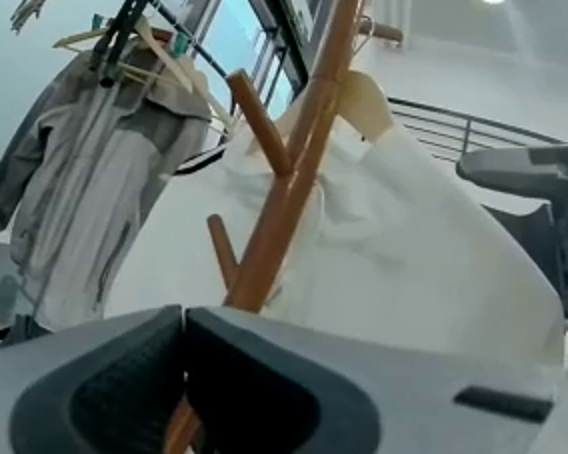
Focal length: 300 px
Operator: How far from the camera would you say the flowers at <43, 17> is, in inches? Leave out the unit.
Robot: No flowers in view.
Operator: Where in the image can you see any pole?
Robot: <317, 137>
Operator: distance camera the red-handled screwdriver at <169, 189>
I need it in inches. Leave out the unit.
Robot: Not in this picture.
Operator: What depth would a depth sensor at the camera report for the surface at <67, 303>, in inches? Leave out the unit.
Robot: 25
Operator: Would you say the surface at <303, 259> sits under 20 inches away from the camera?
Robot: Yes.
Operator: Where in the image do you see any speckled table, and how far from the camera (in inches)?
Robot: Can't see any speckled table.
